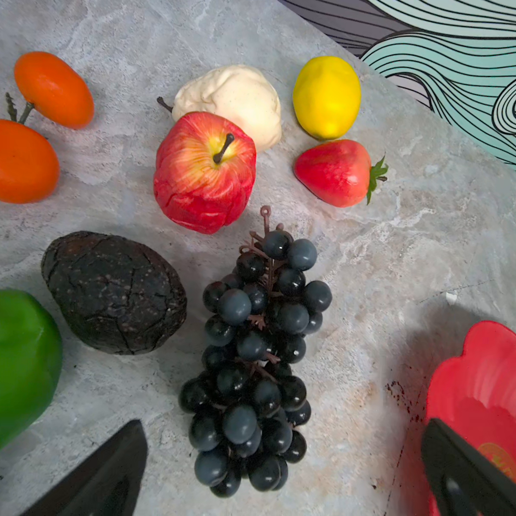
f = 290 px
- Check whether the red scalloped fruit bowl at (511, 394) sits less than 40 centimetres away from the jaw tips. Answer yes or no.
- yes
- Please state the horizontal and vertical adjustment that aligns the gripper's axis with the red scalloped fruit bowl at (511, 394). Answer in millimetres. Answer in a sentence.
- To line the gripper up with the red scalloped fruit bowl at (511, 394) in its own frame, it should move 231 millimetres right and 156 millimetres down.
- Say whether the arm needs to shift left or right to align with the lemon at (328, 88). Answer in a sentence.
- Horizontally, the lemon at (328, 88) is offset from the gripper to the right.
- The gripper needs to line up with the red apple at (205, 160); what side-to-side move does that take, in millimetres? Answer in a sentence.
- To line the gripper up with the red apple at (205, 160), it needs to move 47 millimetres left.
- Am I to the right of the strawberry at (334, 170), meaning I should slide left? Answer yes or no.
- no
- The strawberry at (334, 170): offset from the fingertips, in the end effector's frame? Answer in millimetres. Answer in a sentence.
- The fingertips will meet the strawberry at (334, 170) after a gripper-frame move of 45 millimetres right, 40 millimetres up and 208 millimetres forward.
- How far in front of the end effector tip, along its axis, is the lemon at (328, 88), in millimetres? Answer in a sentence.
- The forward distance from the fingertips along the approach axis to the lemon at (328, 88) is 257 millimetres.
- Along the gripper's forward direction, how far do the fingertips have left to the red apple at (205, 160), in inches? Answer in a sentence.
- Ignoring sideways offset, the red apple at (205, 160) is ahead of the fingertips along the approach axis by 4.6 inches.
